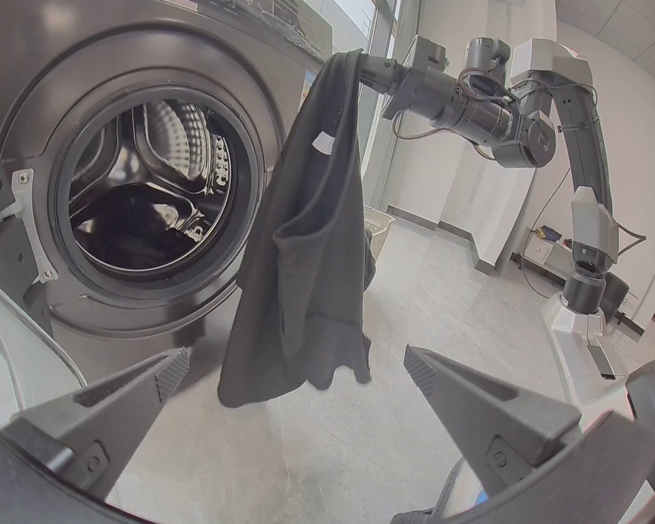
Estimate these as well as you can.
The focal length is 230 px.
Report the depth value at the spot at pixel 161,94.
6.8 inches
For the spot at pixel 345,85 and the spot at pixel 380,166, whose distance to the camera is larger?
the spot at pixel 380,166
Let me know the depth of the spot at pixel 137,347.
11.4 inches
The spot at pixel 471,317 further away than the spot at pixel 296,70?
yes
